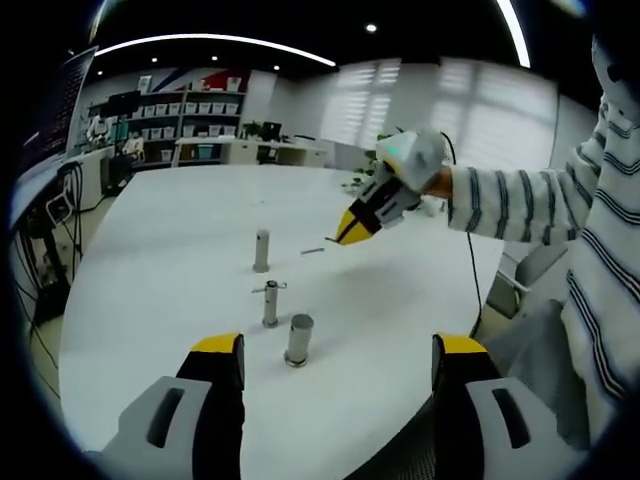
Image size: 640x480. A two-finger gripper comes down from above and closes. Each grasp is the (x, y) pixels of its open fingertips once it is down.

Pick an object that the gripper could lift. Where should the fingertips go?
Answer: [[252, 319], [282, 291]]

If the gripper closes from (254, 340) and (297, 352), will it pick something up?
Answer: No

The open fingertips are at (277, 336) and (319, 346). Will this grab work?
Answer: Yes

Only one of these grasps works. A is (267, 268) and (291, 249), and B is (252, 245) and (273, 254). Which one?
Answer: B

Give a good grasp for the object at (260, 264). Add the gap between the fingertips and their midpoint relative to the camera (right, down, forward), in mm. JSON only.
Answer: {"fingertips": [[248, 249], [275, 251]], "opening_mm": 41, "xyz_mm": [-109, 9, 306]}

